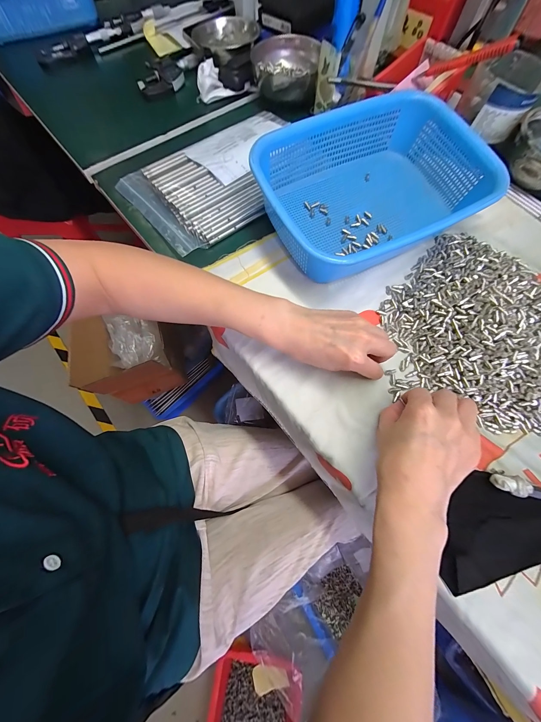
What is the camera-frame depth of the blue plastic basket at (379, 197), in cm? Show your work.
Edges: (276, 232), (482, 139)
Actual size across the view ≈ 29.6 cm
Size in pixels = sqrt((482 - 276)^2 + (232 - 139)^2) = 226 px
Focal length ≈ 260 px
Distance = focal length * actual size / size in pixels = 260 * 29.6 / 226 = 34.1 cm
